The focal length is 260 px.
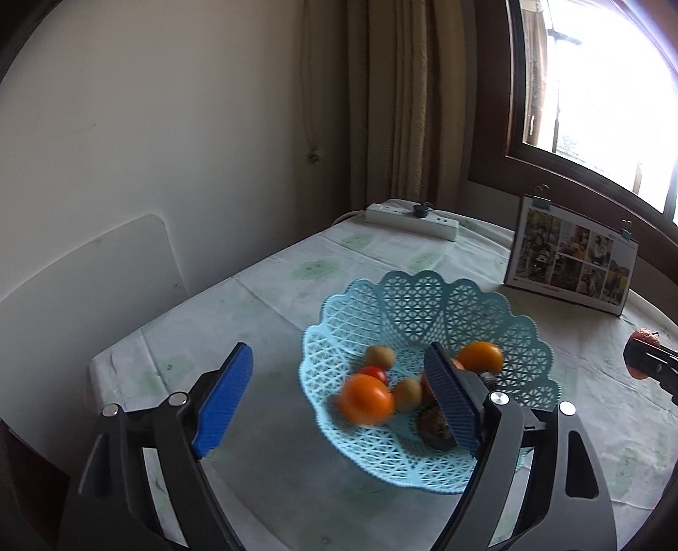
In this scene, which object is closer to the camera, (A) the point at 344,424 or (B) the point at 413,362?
(A) the point at 344,424

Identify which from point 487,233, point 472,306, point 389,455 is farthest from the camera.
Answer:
point 487,233

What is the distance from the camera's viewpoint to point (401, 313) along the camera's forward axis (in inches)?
10.41

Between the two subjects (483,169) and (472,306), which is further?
(483,169)

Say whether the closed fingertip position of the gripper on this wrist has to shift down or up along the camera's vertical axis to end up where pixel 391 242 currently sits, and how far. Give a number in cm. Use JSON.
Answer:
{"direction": "up", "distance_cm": 9.6}

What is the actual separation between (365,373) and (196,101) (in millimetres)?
610

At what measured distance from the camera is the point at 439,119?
61.2 centimetres

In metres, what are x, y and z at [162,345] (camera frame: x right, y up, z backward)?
(-0.195, -0.076, -0.239)

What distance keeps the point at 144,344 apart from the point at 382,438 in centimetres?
27.1

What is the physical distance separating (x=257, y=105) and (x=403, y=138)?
415 mm

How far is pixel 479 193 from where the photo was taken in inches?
29.20

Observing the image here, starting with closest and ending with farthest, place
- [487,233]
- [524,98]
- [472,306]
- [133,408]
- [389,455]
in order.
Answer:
[389,455], [133,408], [472,306], [487,233], [524,98]

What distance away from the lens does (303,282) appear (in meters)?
0.345

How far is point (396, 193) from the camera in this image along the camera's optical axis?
777 mm

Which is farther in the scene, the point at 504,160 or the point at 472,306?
the point at 504,160

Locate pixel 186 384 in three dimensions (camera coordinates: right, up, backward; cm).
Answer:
(-14.2, -10.1, -20.3)

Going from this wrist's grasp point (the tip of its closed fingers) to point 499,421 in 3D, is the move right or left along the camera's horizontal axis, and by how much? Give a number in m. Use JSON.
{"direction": "right", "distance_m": 0.047}

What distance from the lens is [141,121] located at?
34.3cm

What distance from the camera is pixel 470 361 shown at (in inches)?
7.80

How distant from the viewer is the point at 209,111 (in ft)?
1.476

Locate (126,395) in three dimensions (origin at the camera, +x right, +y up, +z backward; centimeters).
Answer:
(-21.2, -11.8, -17.8)

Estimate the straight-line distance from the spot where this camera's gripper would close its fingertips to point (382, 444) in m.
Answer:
0.095

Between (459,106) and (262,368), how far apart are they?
795 millimetres

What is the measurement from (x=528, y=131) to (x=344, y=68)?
0.667m

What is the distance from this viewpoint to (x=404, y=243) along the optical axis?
1.458 ft

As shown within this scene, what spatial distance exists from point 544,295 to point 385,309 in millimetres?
289

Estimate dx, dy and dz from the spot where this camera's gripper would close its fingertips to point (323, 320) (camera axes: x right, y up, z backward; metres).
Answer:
(-0.011, -0.001, -0.086)
